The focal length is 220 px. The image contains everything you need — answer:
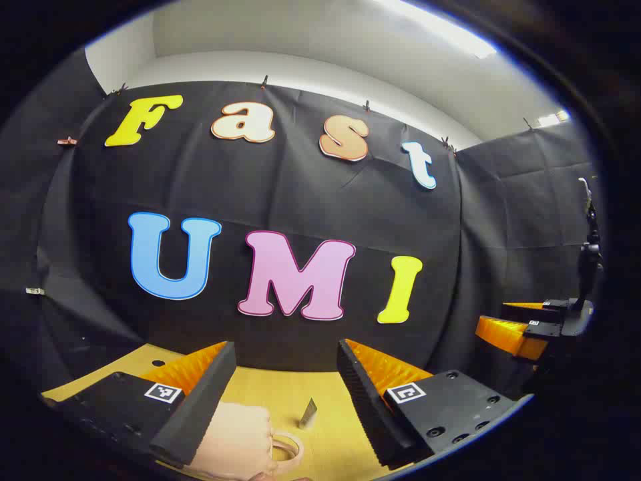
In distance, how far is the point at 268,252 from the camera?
0.66m

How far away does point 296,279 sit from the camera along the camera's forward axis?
67.3 cm

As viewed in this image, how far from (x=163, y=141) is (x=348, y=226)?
80.1 cm

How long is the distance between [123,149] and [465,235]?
158.3cm

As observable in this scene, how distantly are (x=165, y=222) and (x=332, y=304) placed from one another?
2.141 feet

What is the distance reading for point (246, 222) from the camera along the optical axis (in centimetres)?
64.3

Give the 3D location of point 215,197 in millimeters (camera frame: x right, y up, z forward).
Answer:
(-339, 164, 624)

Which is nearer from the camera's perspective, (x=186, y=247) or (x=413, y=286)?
(x=186, y=247)

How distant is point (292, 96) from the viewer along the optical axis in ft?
2.42

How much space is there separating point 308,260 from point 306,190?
10.59 inches

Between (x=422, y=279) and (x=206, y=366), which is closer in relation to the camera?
(x=206, y=366)

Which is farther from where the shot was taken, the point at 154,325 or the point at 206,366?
the point at 154,325

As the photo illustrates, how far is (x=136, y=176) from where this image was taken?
540mm

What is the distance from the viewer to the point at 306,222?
27.34 inches

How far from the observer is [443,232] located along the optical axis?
0.84 m

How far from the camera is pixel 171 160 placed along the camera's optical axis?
58.2 cm

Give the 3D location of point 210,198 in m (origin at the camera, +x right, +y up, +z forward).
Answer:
(-0.354, 0.159, 0.620)

